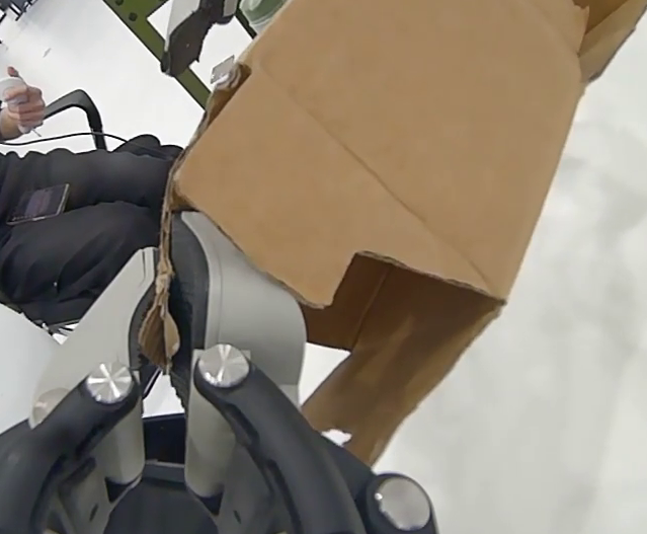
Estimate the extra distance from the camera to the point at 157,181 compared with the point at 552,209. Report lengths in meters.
approximately 0.475 m
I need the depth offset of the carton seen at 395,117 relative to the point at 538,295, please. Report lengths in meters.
approximately -0.205 m
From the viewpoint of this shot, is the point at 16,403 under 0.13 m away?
nope
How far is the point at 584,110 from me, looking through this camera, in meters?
approximately 0.361 m
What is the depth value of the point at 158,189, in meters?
approximately 0.813 m
